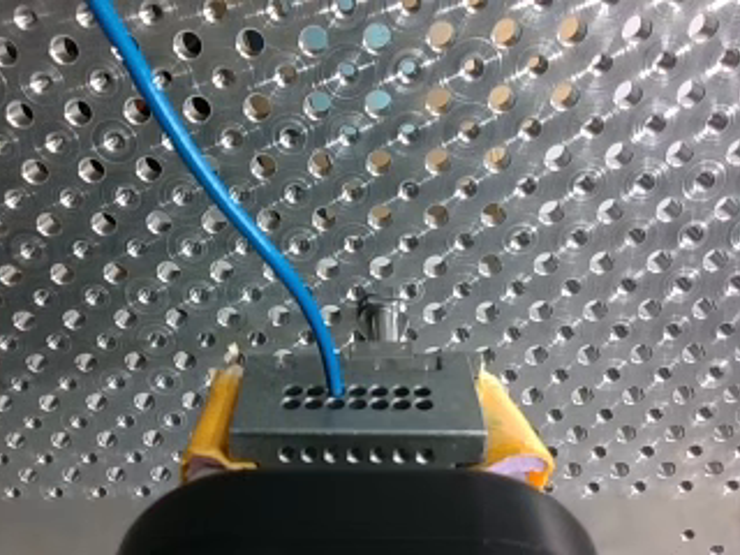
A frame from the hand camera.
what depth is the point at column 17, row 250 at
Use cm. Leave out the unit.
25.7
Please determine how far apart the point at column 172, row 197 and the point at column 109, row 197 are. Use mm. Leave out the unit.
22
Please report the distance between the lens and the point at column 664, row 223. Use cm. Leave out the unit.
25.2
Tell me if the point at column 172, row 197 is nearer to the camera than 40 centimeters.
Yes.
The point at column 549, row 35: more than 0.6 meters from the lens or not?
No.
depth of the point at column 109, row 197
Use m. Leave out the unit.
0.248
